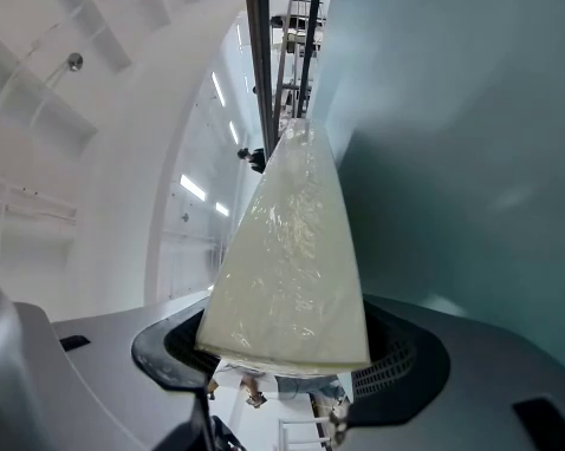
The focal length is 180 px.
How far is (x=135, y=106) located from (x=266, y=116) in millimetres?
2027

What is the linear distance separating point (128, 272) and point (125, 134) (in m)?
1.53

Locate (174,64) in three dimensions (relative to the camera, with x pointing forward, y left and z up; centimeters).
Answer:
(166.4, 153.3, 218.5)

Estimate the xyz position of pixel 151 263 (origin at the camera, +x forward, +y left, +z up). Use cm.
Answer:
(149.1, 124.1, -39.1)

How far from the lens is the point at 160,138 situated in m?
1.54

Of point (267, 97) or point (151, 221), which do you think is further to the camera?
point (151, 221)

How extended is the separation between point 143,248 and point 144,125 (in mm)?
1367

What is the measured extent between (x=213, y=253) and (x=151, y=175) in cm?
473.2

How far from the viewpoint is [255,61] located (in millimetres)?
533

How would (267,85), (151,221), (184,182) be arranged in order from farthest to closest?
1. (184,182)
2. (151,221)
3. (267,85)

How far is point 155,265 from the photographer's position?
60.72 inches

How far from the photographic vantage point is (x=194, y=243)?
4.58m

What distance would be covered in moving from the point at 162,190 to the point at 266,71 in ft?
5.02

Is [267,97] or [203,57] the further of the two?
[203,57]

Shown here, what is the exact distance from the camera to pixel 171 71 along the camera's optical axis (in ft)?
5.40

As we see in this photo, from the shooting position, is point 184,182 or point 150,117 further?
point 184,182

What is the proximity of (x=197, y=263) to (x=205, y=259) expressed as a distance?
1.430 ft

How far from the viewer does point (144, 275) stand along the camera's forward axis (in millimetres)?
1395

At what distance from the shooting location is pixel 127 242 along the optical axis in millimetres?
1409

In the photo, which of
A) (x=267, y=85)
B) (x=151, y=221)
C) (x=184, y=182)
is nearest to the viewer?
(x=267, y=85)

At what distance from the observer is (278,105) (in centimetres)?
165.1

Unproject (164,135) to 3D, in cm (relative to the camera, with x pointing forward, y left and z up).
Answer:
(155.2, 126.4, 93.2)

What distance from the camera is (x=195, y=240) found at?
4.63 metres
